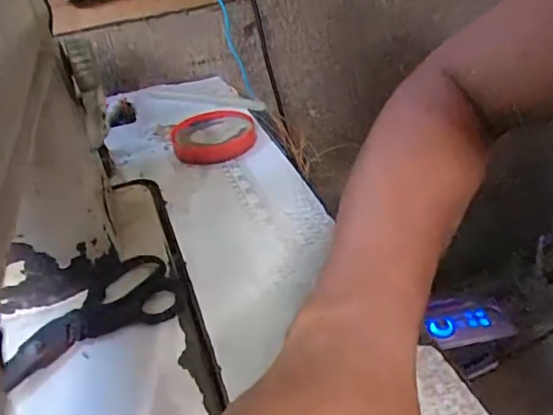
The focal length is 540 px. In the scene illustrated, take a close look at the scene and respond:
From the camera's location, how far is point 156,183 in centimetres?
49.7

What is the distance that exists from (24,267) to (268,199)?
19.4 centimetres

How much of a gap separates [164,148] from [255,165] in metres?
0.112

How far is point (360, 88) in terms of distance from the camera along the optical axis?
1.017 metres

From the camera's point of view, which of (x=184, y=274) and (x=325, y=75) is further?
(x=325, y=75)

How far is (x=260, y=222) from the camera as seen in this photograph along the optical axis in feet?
1.379

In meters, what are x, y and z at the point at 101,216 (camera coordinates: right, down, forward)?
(-0.126, 0.007, 0.383)

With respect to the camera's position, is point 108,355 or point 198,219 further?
point 198,219

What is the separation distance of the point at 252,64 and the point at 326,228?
502 mm

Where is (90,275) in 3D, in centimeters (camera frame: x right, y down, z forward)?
(-13.0, 4.8, 36.9)

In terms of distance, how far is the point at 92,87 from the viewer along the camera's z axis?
1.313ft

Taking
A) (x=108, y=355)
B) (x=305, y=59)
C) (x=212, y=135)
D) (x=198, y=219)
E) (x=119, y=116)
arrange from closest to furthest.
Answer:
1. (x=108, y=355)
2. (x=198, y=219)
3. (x=212, y=135)
4. (x=119, y=116)
5. (x=305, y=59)

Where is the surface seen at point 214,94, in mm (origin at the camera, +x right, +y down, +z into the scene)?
(-76, -140, 658)

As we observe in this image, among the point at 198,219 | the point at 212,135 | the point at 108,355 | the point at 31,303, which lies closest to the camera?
the point at 108,355

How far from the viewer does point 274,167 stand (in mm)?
501

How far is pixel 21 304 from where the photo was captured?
1.180ft

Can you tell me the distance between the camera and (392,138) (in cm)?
35.3

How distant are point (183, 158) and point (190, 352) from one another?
252 mm

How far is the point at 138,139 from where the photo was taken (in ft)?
1.921

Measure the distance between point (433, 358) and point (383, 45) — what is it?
0.805 meters

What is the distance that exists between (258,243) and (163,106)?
325 millimetres

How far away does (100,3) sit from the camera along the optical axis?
0.708m

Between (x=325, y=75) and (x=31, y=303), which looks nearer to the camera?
(x=31, y=303)
